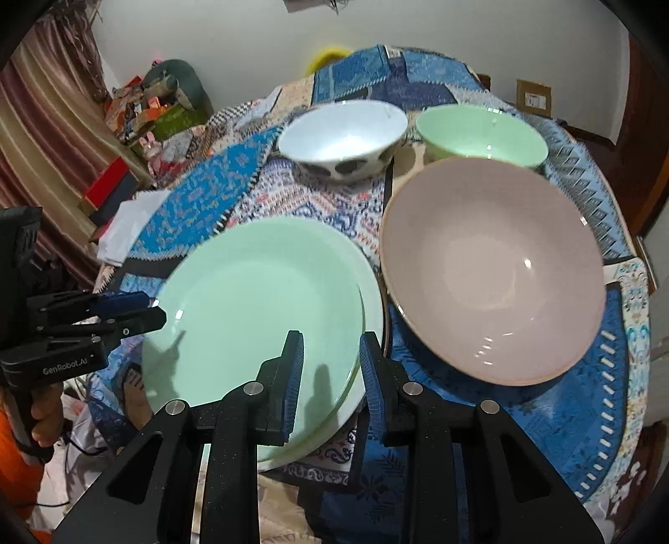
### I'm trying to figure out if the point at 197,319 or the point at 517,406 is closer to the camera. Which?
the point at 517,406

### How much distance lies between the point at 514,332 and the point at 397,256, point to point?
about 9.4 centimeters

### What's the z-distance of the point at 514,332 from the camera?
about 13.2 centimeters

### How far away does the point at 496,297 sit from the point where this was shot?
about 15.1 centimeters

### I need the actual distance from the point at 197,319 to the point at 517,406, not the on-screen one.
about 22.6 centimeters

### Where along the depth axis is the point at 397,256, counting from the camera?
about 14.8 centimeters

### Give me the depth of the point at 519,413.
about 10.7 centimeters

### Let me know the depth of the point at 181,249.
about 28.9 centimeters

